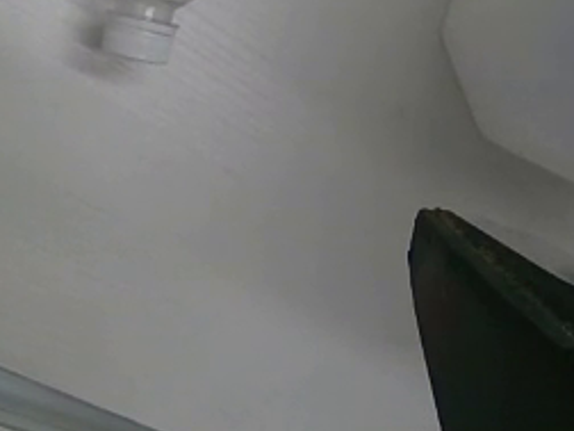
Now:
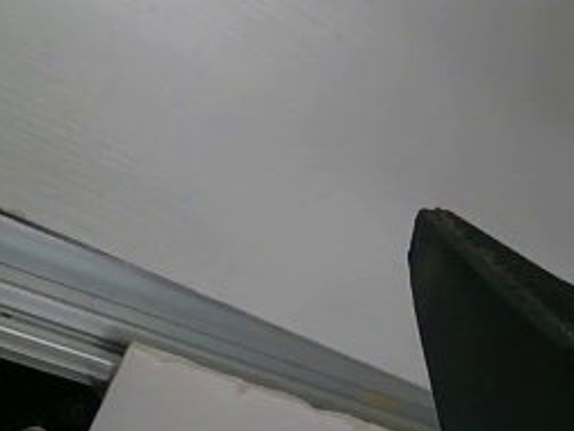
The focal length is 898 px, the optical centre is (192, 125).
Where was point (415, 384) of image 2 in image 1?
out of view
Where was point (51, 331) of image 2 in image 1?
out of view
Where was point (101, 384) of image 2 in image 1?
out of view
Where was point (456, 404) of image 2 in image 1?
on the gripper
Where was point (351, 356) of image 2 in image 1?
out of view
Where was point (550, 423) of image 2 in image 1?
on the gripper
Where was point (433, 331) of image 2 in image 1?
on the gripper
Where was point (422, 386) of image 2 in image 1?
out of view
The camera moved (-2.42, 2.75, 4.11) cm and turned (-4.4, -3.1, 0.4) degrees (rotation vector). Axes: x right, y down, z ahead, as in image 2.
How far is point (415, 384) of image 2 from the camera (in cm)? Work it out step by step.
In image 1: out of view, so can't triangulate
Depth by eye ≈ 45.3 cm
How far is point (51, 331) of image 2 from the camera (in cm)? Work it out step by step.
In image 1: out of view, so can't triangulate
Depth by eye ≈ 40.6 cm
